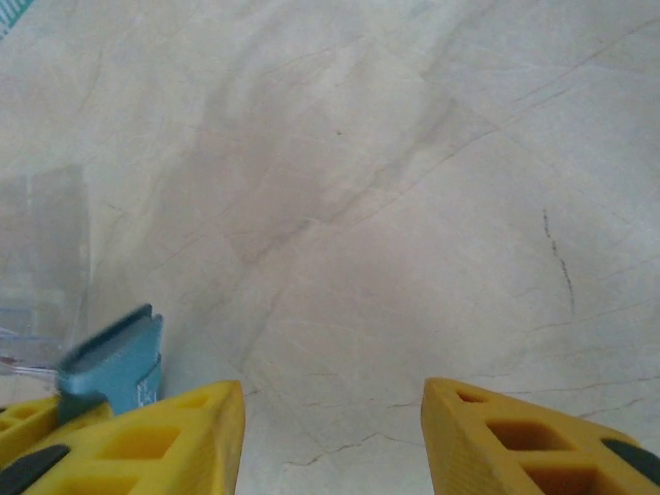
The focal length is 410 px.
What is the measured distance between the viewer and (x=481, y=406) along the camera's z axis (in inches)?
2.93

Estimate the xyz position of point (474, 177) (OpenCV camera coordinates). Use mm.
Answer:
(70, -33, 189)

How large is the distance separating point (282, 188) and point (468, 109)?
0.370ft

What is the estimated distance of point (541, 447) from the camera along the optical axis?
6.9 centimetres

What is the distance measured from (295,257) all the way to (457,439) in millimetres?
178

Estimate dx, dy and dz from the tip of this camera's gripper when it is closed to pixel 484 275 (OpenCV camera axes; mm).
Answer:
(71, -23, 93)

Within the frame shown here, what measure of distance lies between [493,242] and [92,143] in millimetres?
340

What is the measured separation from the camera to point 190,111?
11.39 inches

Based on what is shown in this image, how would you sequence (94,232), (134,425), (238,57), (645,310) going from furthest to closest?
(94,232) > (238,57) > (645,310) > (134,425)

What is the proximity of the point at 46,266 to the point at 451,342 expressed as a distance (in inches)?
15.12

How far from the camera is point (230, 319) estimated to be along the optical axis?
0.265 metres

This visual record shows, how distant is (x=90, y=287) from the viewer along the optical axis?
0.350m

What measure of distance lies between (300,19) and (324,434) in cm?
24.3

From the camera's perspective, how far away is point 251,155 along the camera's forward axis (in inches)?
10.20

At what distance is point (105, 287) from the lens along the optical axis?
13.33 inches

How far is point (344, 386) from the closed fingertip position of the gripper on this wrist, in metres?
0.135

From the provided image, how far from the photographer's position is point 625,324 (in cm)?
15.8

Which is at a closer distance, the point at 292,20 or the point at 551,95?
the point at 551,95

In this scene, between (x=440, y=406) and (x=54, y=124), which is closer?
(x=440, y=406)

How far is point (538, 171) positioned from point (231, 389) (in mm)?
157

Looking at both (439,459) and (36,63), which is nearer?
(439,459)

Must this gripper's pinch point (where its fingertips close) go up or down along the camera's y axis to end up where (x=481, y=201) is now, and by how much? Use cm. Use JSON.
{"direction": "up", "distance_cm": 5.7}

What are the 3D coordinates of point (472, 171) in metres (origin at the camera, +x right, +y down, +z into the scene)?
(0.069, -0.036, 0.189)

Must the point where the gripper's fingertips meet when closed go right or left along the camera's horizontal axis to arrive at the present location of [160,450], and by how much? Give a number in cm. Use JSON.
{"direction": "left", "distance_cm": 3.1}

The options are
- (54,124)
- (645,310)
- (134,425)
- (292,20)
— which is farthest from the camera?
(54,124)

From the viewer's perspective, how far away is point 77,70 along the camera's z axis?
368mm

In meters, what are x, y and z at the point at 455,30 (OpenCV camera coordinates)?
(0.063, -0.106, 0.195)
